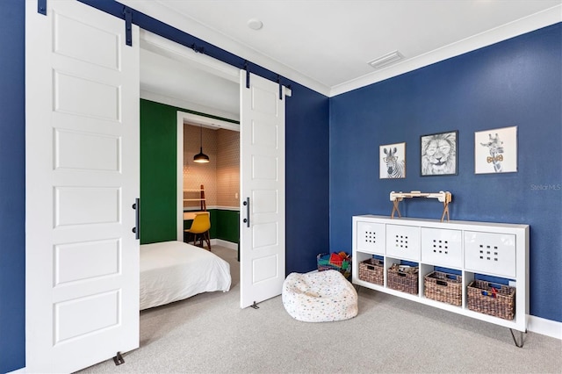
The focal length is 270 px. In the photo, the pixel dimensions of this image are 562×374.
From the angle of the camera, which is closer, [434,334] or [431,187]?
[434,334]

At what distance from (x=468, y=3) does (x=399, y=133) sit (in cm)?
140

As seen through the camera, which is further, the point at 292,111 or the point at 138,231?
the point at 292,111

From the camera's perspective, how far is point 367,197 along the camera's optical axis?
363 cm

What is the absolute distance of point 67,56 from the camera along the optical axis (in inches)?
71.7

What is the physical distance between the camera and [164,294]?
9.52 ft

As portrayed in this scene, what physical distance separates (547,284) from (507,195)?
81 cm

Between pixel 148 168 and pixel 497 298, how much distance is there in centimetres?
440

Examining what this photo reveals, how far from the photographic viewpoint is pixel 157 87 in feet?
12.9

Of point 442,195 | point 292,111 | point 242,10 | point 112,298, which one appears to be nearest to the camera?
point 112,298

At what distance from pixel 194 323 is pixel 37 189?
1.69 meters

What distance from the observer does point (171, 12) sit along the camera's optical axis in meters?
2.34

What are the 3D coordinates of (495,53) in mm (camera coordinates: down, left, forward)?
(-1294, -2075, 2639)

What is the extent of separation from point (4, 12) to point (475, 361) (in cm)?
387

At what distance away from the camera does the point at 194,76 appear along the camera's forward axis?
11.7ft

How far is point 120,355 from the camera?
2.01 m

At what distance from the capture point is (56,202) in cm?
178

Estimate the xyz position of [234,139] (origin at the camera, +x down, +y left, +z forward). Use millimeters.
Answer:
(-1141, 1120, 6512)

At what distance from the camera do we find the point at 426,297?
8.80 ft

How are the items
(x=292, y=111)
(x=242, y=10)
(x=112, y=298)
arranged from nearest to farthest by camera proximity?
(x=112, y=298)
(x=242, y=10)
(x=292, y=111)

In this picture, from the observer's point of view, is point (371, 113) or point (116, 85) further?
point (371, 113)

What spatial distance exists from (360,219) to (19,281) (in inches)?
117

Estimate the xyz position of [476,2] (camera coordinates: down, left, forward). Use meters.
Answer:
(-1.51, -1.60, 2.23)
